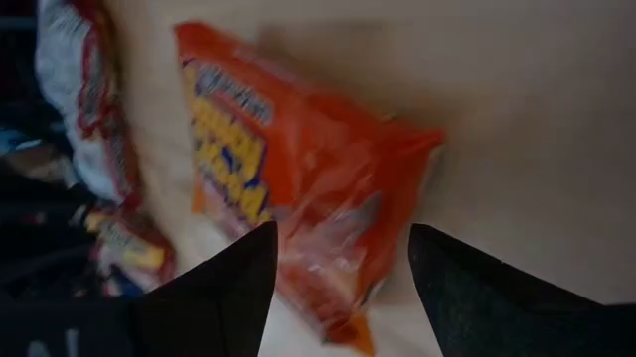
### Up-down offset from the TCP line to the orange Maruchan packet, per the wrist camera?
Up by 22 millimetres.

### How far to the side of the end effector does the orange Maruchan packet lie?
Left by 15 millimetres.

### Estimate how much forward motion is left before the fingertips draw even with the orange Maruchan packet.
11 millimetres.

